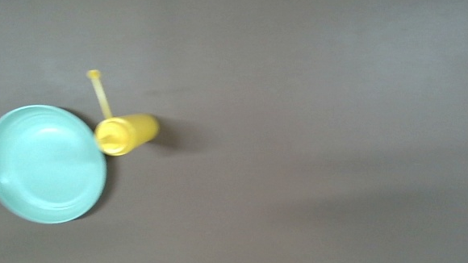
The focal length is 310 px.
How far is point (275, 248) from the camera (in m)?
0.562
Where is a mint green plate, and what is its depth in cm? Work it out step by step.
Location: (44, 167)
Edge pixels: (16, 109), (69, 220)
Size in the image = sqrt((69 - 16)**2 + (220 - 109)**2) = 123 px
Real size ~ 19.8 cm
Depth = focal length * real size / size in the image = 310 * 19.8 / 123 = 49.9 cm
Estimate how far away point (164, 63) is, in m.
0.501
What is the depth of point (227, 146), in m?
0.525
